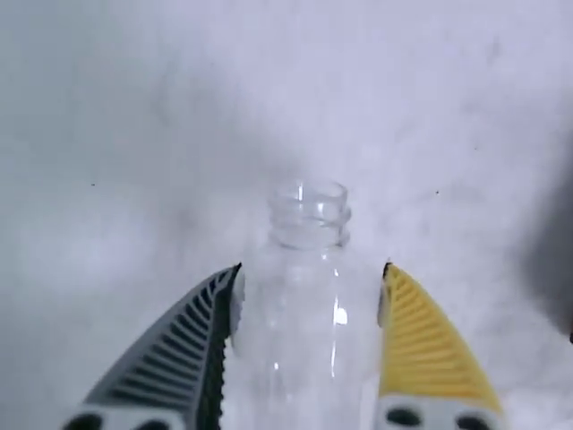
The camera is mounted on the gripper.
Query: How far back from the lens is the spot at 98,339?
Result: 6.4 in
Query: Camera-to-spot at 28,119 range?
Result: 6.1 in
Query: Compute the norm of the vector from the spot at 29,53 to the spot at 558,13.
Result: 7.9 in
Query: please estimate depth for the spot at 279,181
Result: 6.2 in
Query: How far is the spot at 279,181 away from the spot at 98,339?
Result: 3.8 in
